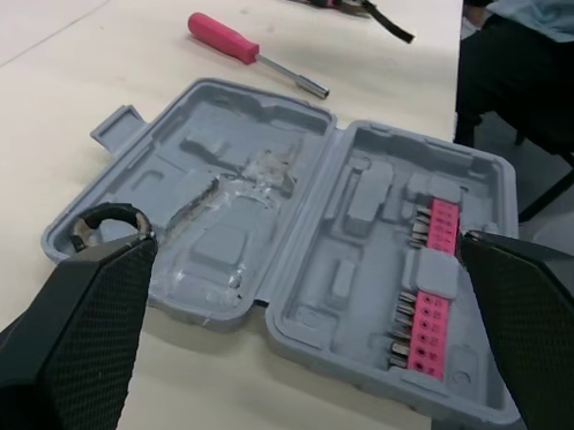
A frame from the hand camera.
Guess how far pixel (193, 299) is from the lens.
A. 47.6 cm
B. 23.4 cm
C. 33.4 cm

B

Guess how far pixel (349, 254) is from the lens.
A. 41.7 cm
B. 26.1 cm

B

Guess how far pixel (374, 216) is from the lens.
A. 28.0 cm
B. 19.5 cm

A

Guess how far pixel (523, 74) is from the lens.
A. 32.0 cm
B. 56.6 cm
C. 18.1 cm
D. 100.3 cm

D

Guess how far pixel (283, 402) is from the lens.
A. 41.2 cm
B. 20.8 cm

B

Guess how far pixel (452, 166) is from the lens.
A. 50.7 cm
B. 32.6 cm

B

